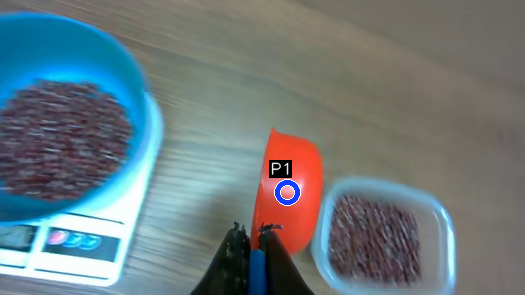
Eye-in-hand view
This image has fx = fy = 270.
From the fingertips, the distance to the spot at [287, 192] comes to 27 mm.
